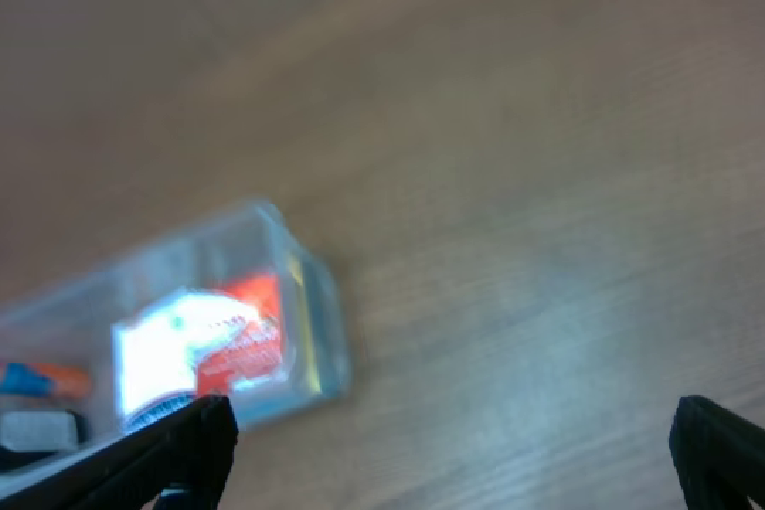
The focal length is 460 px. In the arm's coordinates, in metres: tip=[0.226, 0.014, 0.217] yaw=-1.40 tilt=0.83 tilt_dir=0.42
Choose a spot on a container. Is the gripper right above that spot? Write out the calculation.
Container: at (203, 316)
Going straight down, the gripper lands at: (538, 428)
Gap right in the image: about -0.232 m
Gap up in the image: about 0.074 m
Image right, in the arm's axes = (cos(yaw), sin(yaw)) = (cos(-1.40), sin(-1.40)) = (0.170, -0.985)
Image up, in the arm's axes = (-sin(yaw), cos(yaw)) = (0.985, 0.170)
Move = gap right * image right + gap up * image up = -0.232 * (0.170, -0.985) + 0.074 * (0.985, 0.170) = (0.033, 0.241) m
Goal = tip + move = (0.226, 0.014) + (0.033, 0.241) = (0.259, 0.255) m
Distance to move = sqrt(0.033^2 + 0.241^2) = 0.243 m
Lined up (within 0.02 m)? 0.243 >= 0.02, so no
